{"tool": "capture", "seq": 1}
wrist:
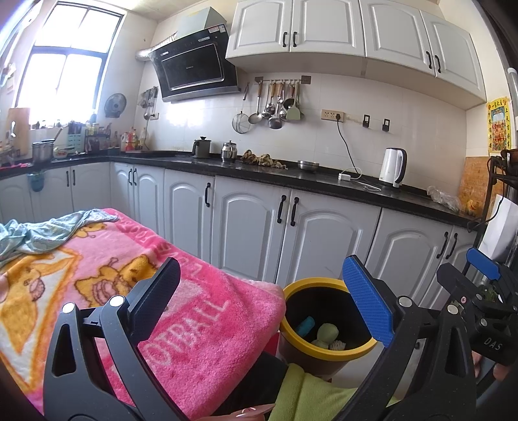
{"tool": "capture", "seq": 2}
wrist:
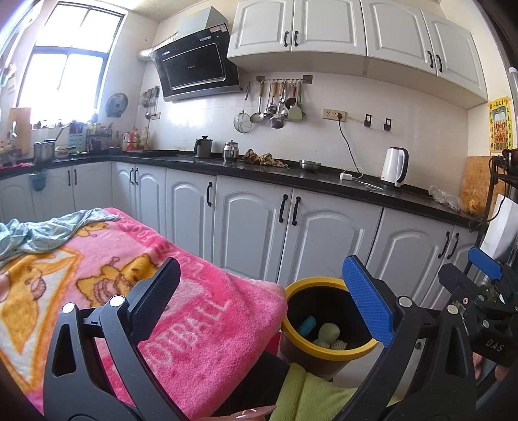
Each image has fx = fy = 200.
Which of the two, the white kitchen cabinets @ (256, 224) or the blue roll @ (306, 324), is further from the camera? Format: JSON {"value": "white kitchen cabinets"}
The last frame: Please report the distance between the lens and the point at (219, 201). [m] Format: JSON {"value_m": 1.01}
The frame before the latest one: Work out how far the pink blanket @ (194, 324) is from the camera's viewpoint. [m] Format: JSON {"value_m": 0.27}
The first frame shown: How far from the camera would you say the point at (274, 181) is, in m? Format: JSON {"value_m": 0.85}
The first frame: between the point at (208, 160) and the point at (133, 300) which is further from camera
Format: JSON {"value": "point at (208, 160)"}
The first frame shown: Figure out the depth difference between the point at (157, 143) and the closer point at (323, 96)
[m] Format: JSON {"value_m": 0.69}
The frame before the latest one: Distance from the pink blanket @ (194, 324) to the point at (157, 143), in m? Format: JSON {"value_m": 2.07}
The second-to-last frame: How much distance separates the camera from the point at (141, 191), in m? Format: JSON {"value_m": 1.28}
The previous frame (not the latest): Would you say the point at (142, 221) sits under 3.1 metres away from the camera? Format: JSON {"value": true}
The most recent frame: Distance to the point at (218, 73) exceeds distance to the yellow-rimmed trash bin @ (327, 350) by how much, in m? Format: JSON {"value_m": 1.02}
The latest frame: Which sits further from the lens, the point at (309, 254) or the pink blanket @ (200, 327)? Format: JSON {"value": "point at (309, 254)"}
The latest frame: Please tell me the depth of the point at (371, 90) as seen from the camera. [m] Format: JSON {"value_m": 1.03}
